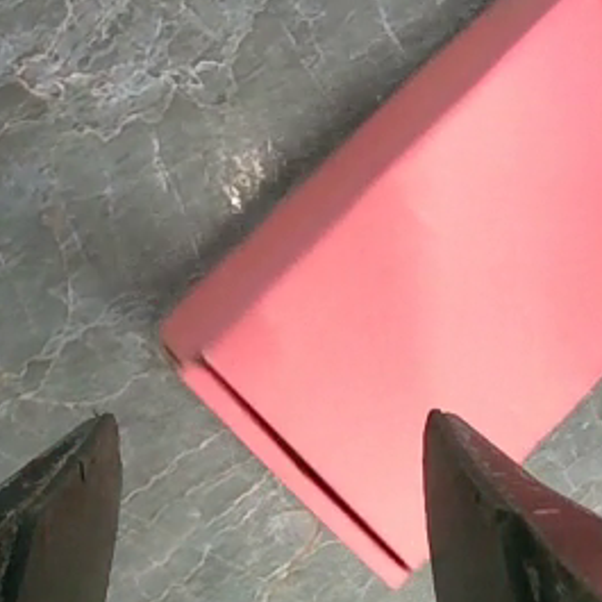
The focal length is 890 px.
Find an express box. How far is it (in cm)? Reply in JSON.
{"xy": [473, 266], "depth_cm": 19.9}
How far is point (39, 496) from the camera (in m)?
0.106
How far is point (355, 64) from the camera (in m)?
0.206
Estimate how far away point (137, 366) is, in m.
0.206
